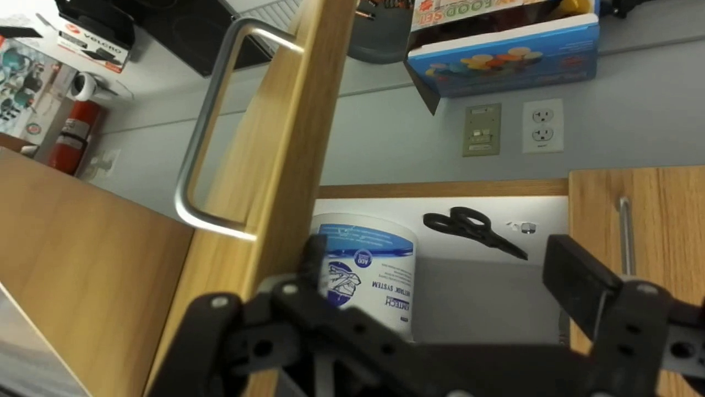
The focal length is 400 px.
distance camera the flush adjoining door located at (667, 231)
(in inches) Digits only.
12.4
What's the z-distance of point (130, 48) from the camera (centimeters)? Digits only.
110.8
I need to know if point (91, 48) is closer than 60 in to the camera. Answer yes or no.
Yes
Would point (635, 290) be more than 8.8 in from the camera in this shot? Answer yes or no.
No
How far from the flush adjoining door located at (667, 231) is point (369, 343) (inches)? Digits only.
13.1
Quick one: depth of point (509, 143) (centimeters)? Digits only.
79.8
